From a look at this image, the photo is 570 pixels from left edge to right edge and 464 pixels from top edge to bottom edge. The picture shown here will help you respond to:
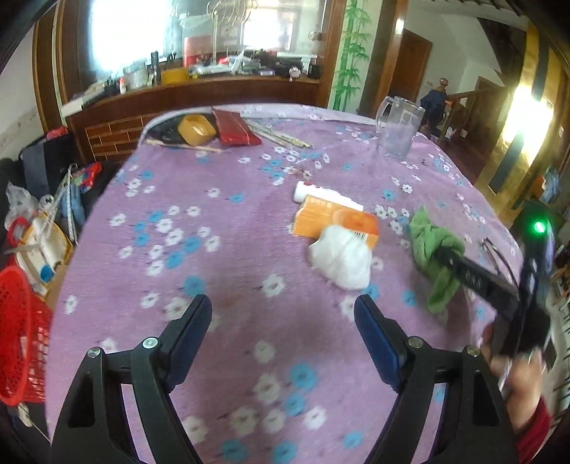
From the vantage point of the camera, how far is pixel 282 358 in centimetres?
17.1

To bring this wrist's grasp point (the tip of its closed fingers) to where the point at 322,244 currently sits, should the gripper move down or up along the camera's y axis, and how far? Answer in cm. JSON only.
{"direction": "up", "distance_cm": 2.9}

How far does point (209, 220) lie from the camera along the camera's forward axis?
10.52 inches

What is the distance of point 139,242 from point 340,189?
305 mm

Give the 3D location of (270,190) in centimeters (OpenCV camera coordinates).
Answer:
(-1.8, -7.1, 31.7)

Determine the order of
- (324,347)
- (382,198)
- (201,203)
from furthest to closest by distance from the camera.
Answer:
(382,198) > (201,203) > (324,347)

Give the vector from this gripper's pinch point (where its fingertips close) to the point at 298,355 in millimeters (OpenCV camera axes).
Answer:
(14, 69, 44)

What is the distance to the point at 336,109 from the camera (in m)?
0.897

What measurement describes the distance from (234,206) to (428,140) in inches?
27.52

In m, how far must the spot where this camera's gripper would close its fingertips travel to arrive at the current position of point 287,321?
0.078

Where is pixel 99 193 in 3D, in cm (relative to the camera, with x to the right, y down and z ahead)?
(-74.4, -18.1, 63.7)

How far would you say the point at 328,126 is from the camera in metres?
0.535

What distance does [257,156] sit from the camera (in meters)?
0.380

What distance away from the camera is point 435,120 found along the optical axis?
6.865ft

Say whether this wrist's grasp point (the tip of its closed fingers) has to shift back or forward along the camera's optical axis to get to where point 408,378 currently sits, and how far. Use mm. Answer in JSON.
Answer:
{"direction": "back", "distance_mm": 81}

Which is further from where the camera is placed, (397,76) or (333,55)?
(397,76)

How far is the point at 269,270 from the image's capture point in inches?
9.05

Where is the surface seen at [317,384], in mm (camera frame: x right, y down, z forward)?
(30, 127, 158)

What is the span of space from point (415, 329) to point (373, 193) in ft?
0.758

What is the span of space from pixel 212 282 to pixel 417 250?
0.854 feet

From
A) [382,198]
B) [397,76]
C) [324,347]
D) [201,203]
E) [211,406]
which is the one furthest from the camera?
[397,76]

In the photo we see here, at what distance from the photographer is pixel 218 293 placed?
0.674 feet

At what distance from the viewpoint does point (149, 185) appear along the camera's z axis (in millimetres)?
303

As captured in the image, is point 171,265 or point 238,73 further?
point 238,73

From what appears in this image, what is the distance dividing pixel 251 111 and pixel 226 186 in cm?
34.5

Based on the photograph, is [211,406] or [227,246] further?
[227,246]

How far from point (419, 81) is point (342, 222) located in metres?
5.176
